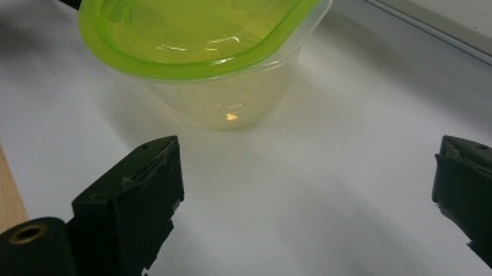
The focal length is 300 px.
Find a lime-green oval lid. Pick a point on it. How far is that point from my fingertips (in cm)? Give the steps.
Where the fingertips would meet: pixel (305, 150), depth ≈ 11.2 cm
Lime-green oval lid: pixel (180, 25), depth ≈ 13.5 cm
Forward = object depth - fingertip depth = 13.5 - 11.2 = 2.3 cm
Right of the fingertips ≈ -5.5 cm
Down from the fingertips ≈ -5.6 cm
Total distance = √(forward² + right² + down²) = √(2.3² + (-5.5)² + (-5.6)²) = 8.2 cm
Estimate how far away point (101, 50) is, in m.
0.12
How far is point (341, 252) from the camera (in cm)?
12.8
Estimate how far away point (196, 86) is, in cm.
18.5
